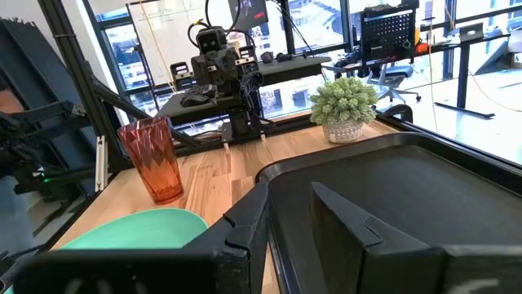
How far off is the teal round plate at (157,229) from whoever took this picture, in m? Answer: 0.421 meters
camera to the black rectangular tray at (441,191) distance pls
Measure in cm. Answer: 39.0 centimeters
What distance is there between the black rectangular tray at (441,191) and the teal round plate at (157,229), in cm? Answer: 44.1 centimeters
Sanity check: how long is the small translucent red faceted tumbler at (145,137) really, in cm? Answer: 17.3 centimeters
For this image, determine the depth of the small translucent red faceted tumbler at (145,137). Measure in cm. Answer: 48.4 centimeters
